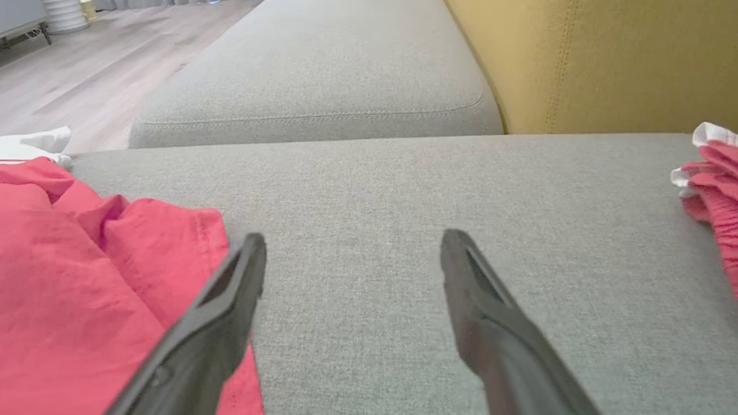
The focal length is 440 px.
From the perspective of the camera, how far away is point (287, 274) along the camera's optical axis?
26.1 cm

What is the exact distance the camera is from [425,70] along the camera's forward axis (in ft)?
2.14

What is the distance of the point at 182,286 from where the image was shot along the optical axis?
23.3 centimetres

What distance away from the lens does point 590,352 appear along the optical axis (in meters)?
0.21

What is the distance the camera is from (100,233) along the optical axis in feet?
0.88

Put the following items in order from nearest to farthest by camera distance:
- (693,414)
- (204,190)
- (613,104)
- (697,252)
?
(693,414) < (697,252) < (204,190) < (613,104)

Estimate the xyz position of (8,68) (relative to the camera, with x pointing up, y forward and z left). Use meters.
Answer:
(0.771, 2.248, 1.991)

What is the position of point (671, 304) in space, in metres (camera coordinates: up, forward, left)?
(-0.051, 0.234, -0.160)

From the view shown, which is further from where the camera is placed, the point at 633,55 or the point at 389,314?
the point at 633,55

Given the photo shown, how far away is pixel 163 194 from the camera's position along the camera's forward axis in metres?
0.35

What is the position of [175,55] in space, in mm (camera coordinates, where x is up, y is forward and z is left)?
(785, 2188, 999)

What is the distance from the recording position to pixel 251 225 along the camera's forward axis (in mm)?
304

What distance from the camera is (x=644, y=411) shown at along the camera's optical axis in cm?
18.8

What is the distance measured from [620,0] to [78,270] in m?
0.53

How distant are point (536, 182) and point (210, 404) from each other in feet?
1.02

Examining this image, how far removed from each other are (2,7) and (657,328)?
3.27 meters

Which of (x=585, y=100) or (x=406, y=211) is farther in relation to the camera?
(x=585, y=100)

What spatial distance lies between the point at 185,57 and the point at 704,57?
219.5 centimetres

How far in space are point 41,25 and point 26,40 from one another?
304mm

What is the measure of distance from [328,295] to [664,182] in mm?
270

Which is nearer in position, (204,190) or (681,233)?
(681,233)

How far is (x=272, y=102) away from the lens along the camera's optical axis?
1.995ft

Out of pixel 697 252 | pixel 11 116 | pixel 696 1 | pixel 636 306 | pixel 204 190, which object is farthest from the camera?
pixel 11 116
